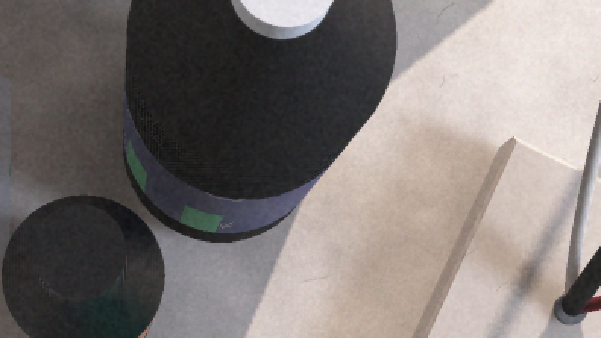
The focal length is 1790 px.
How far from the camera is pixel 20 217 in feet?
2.619

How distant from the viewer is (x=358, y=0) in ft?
1.826

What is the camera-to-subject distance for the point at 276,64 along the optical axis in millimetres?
535

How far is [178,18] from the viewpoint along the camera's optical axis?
1.810 feet

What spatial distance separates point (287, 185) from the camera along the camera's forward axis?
0.632m

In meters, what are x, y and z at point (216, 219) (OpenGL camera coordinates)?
(-0.034, -0.020, -0.719)

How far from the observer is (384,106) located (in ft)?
2.700

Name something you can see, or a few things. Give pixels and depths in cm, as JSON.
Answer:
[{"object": "bottle", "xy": [84, 279], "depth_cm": 56.8}]

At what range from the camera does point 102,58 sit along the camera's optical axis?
2.665 ft

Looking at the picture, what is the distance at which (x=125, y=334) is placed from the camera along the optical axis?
0.650 meters

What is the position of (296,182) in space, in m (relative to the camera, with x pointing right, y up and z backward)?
(-0.001, -0.005, -0.633)
